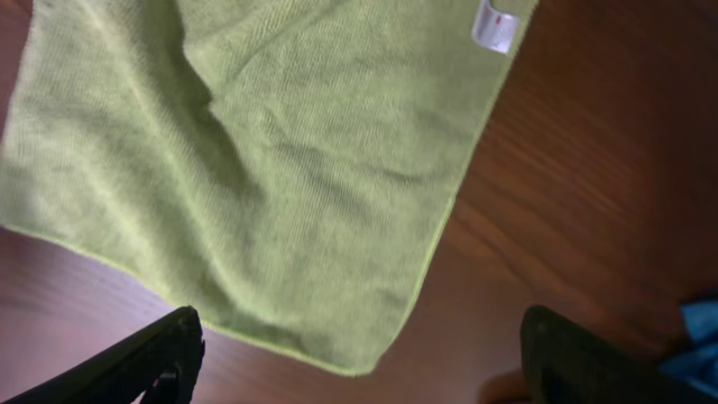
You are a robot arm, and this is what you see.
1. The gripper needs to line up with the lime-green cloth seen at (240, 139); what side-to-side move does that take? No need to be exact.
3 in to the left
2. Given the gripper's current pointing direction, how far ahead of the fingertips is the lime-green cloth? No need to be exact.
6 in
